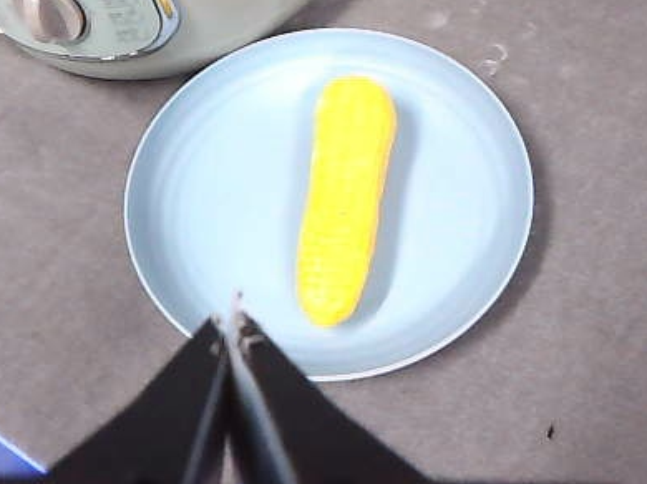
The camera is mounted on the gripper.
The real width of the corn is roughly 4 cm.
